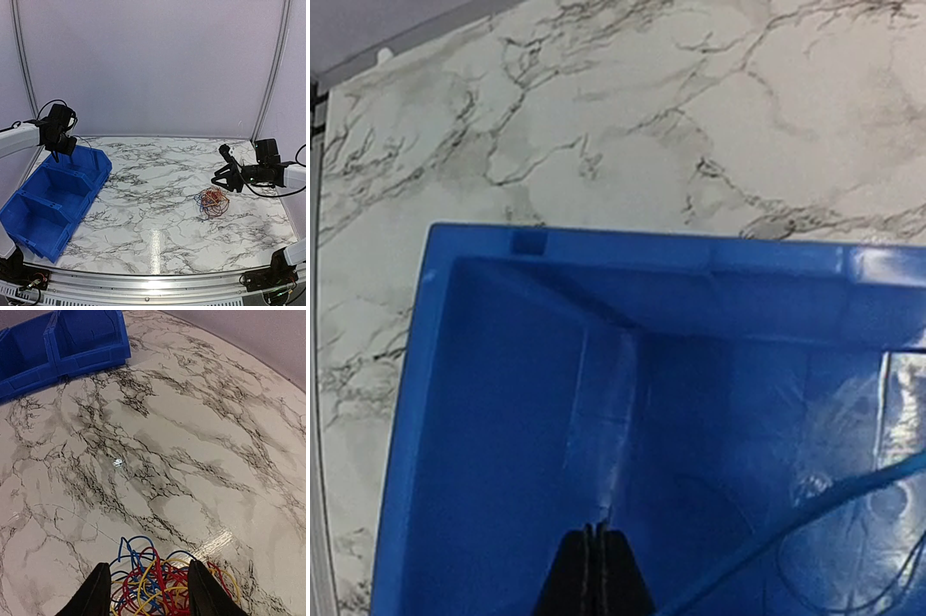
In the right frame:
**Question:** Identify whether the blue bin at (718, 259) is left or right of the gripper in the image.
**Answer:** right

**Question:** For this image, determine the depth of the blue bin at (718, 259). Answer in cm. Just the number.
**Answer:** 14.8

